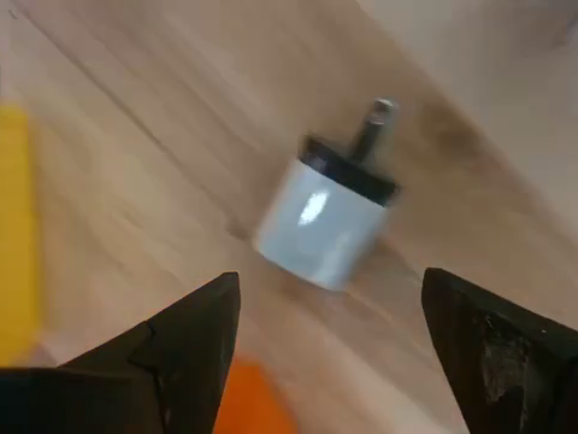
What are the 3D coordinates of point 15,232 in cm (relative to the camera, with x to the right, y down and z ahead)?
(-9.6, 0.5, 13.8)

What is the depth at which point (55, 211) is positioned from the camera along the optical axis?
0.149 m

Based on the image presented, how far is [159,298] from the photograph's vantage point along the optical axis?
5.84 inches

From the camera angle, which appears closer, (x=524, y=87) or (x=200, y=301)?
(x=200, y=301)

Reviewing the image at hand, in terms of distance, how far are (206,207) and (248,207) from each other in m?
0.015

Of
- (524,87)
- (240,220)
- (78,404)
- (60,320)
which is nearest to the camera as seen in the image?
(78,404)

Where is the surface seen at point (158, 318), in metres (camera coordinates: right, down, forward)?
(-0.025, 0.020, 0.075)

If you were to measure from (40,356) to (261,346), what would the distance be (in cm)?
9.7

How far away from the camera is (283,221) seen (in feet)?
0.347

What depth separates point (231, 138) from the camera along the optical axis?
0.429 ft

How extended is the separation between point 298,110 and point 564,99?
7.8 cm

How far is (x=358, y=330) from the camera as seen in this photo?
0.136m

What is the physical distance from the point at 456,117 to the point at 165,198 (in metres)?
0.100

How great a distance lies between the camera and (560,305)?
0.122m

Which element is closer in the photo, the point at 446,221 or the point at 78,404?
the point at 78,404

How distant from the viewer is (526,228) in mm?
119

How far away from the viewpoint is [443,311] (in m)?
0.092
